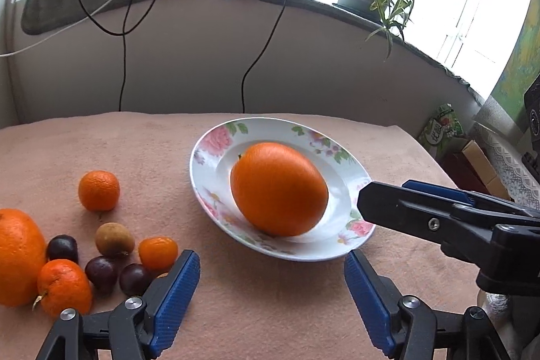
- From the viewpoint of someone facing the lens, which side is the small tan fruit @ 113,239 on when compared to the smooth orange @ 278,188, left or right?
(A) right
(B) left
- A
- Would shifting the smooth orange @ 278,188 a little to the right in the picture bring it closer to the small tan fruit @ 113,239 there?
(A) yes
(B) no
- B
- Which of the small tan fruit @ 113,239 or the smooth orange @ 278,188 would a compact lightbox less easily hold for photographing?
(A) the small tan fruit
(B) the smooth orange
- B
